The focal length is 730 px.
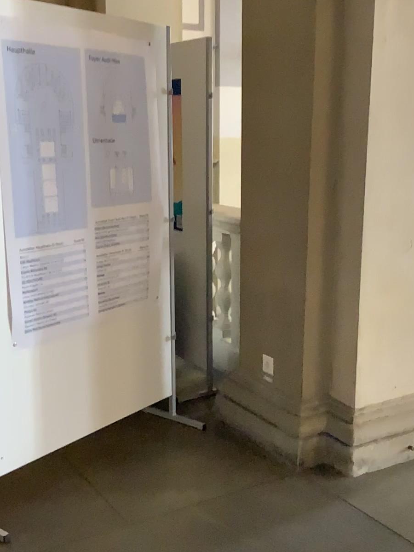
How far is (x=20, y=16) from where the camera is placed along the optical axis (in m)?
2.75

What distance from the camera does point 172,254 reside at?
4195 mm

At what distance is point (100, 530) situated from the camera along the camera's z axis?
274 cm

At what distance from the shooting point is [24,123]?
9.19ft

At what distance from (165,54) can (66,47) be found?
1056 millimetres

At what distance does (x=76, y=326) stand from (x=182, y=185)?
1275mm

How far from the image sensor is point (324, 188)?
3139mm

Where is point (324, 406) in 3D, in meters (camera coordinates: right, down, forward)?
(0.52, 0.58, 3.24)

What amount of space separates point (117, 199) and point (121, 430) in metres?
1.15

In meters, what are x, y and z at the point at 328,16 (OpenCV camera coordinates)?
(0.50, -1.07, 3.03)

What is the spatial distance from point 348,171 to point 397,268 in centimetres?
48

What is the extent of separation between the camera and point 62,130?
9.76 ft

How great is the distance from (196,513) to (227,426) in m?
0.84

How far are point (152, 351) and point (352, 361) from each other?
100cm

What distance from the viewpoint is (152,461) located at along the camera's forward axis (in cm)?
332

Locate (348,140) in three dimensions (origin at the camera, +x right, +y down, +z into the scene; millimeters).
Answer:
(595, -568, 3071)

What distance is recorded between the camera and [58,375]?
311 centimetres

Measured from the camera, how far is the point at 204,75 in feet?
13.0
